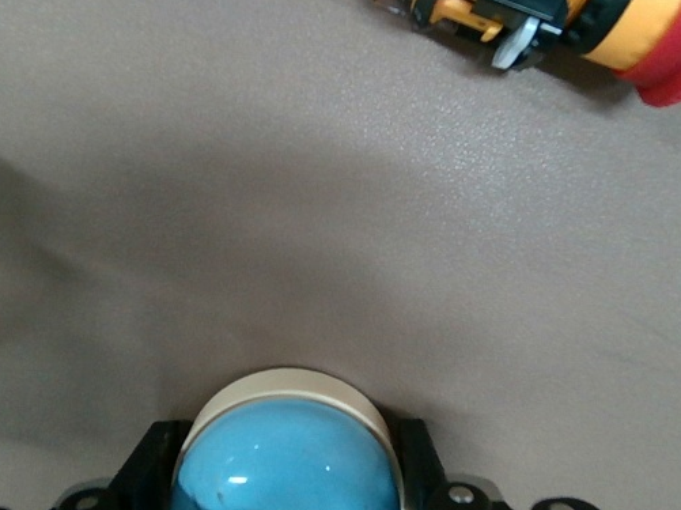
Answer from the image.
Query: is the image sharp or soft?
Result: a bit soft and grainy
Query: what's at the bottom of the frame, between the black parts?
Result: a shiny blue dome with a cream rim
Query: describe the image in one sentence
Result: A plain greyish surface with a glossy blue dome in a cream rim between black gripper parts at the bottom, and an orange, black and red object partly in view at the top right.
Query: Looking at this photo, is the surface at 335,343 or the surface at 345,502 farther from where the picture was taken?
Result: the surface at 335,343
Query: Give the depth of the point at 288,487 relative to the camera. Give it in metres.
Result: ~0.121 m
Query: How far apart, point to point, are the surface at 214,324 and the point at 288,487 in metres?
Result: ~0.048 m
